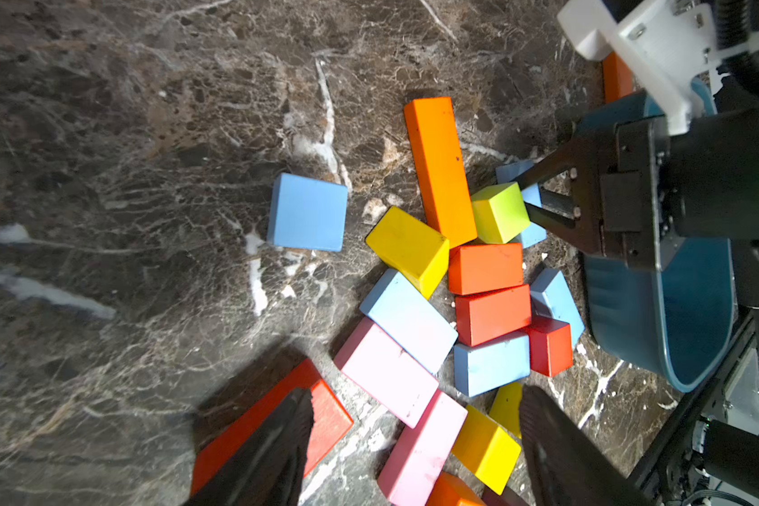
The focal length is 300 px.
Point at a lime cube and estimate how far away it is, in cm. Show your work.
Location: (499, 213)
Endpoints: (474, 219), (526, 208)
Size in the image = √((526 − 474)² + (219 − 208)²) = 53 px
Actual size ≈ 3.5 cm
Distance = focal length × actual size / size in the image = 300 × 3.5 / 53 = 19.8 cm
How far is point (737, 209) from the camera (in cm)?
12.4
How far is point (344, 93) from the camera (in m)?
0.174
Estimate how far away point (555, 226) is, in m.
0.182
